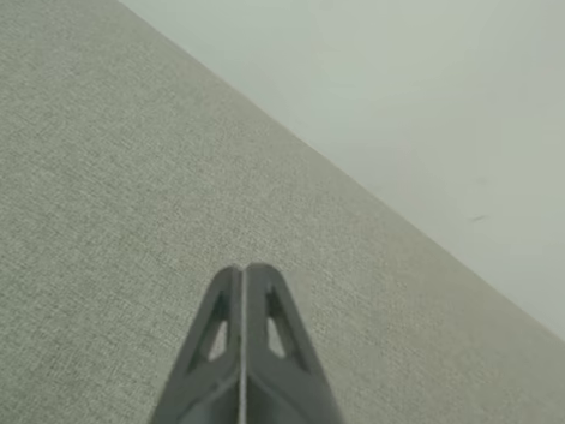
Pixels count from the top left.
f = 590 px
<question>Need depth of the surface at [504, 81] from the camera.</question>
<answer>25.0 inches</answer>
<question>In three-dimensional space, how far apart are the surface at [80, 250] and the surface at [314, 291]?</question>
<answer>5.2 inches</answer>
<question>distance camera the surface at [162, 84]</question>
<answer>15.3 inches</answer>
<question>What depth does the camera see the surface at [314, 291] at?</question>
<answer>12.3 inches</answer>
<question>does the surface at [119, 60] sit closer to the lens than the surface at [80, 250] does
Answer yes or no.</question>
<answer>no</answer>
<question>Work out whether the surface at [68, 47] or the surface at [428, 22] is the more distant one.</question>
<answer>the surface at [428, 22]</answer>
